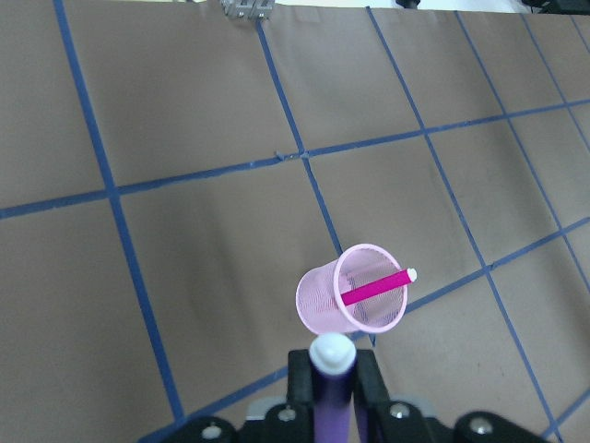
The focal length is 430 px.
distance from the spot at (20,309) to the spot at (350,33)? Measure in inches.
22.7

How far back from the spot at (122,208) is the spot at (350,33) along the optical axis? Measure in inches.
9.0

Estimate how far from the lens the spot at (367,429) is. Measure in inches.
4.8

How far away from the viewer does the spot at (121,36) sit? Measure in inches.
19.7

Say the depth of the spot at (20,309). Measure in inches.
15.1

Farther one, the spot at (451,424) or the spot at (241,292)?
spot at (451,424)

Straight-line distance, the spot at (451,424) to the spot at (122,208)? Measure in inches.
19.0

